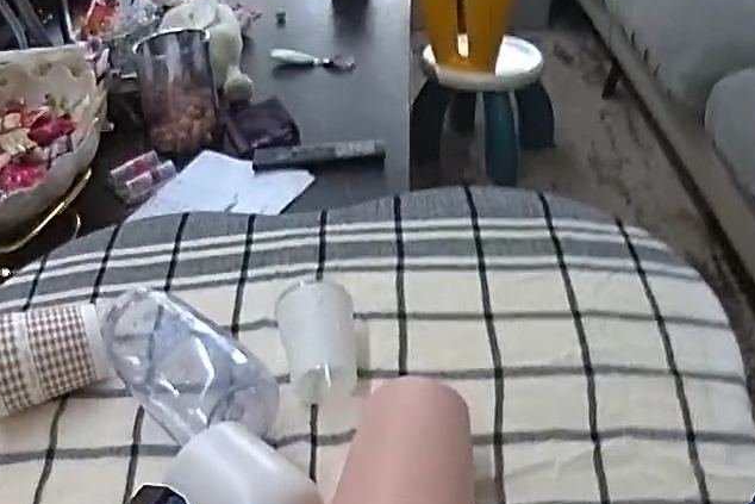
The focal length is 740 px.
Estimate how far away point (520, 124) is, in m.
1.650
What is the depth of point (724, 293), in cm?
129.6
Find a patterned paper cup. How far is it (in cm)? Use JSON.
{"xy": [30, 361], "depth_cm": 40.5}
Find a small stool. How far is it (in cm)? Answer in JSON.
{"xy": [476, 69], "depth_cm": 143.5}
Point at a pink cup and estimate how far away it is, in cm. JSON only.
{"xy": [401, 492], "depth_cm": 32.7}
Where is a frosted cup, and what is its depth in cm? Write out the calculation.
Location: (322, 343)
Endpoints: (309, 281), (328, 403)
Span in pixels = sqrt((328 - 309)^2 + (403 - 281)^2) = 123 px
Actual span: about 7.8 cm
Depth = focal length * actual span / span in pixels = 740 * 7.8 / 123 = 46.9 cm
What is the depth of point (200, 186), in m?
0.796
